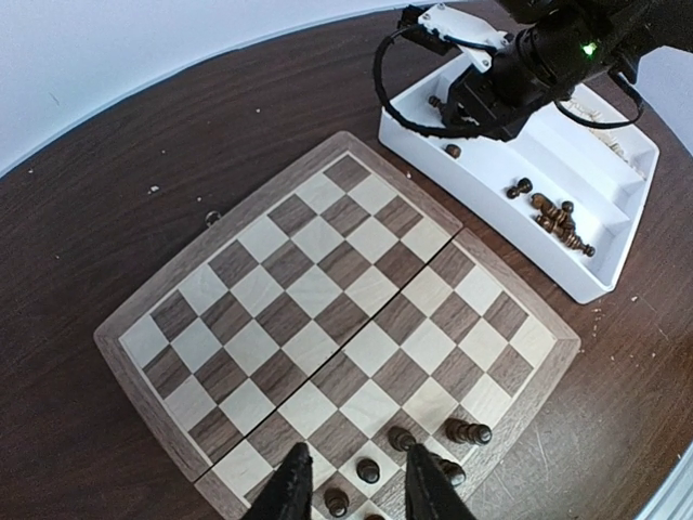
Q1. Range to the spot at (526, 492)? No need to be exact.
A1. It's 238 millimeters away.

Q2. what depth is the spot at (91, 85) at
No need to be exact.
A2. 345 millimeters.

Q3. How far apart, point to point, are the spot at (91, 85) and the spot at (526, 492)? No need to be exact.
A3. Straight line: 649 millimeters.

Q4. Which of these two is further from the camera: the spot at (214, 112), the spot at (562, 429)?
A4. The spot at (214, 112) is further.

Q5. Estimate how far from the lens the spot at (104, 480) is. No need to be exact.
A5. Approximately 218 millimeters.

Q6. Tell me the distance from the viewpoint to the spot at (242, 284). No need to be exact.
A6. 264 millimeters from the camera.

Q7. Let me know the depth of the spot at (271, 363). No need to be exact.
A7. Somewhere near 244 millimeters.

